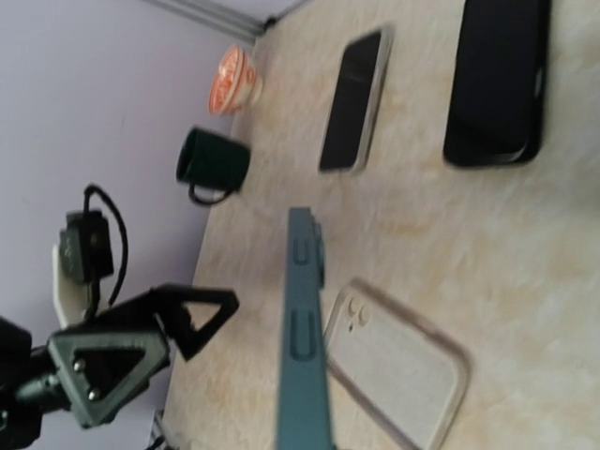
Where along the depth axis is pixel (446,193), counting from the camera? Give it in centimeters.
Depth: 33.4 centimeters.
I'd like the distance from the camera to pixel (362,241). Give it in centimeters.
Roughly 41.0 centimeters.
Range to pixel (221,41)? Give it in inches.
That's 33.8 inches.
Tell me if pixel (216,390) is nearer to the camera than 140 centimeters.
yes
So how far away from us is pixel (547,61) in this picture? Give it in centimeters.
I'd estimate 27.5 centimeters.
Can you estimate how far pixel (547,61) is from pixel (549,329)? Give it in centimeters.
The distance is about 16.7 centimeters.
